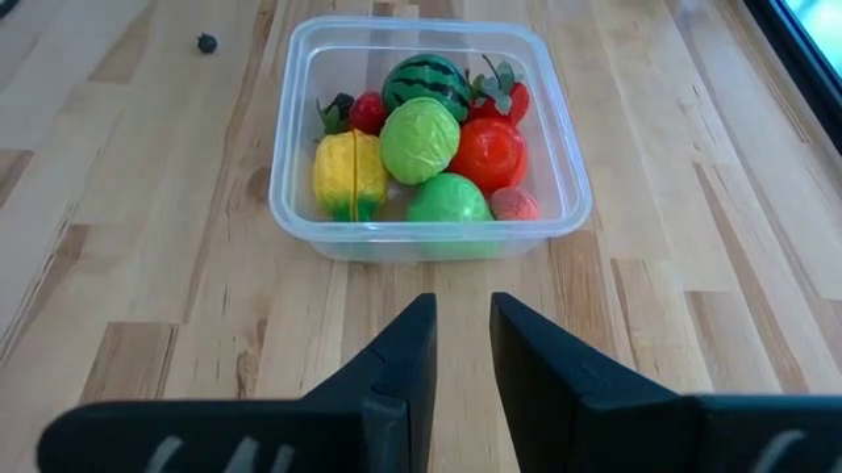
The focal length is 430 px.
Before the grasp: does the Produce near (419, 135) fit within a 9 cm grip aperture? Yes.
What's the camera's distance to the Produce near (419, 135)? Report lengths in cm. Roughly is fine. Approximately 24 cm.
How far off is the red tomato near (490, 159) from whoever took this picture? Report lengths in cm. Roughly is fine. About 27 cm.
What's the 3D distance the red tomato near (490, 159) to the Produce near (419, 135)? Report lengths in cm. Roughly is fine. Looks like 5 cm.
